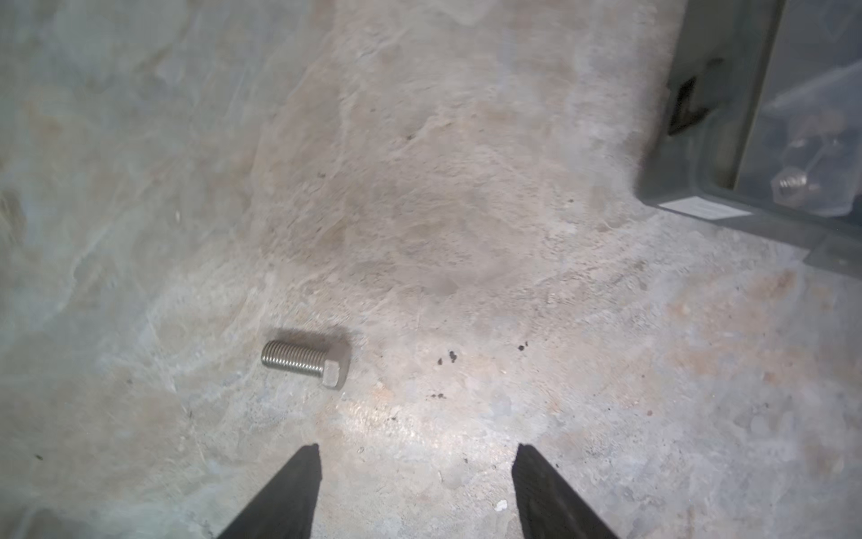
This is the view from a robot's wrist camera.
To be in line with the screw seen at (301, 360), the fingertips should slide 0.068 m to the left.
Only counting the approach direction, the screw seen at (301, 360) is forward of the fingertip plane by 0.082 m.
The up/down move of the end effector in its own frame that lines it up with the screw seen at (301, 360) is 0.031 m down.
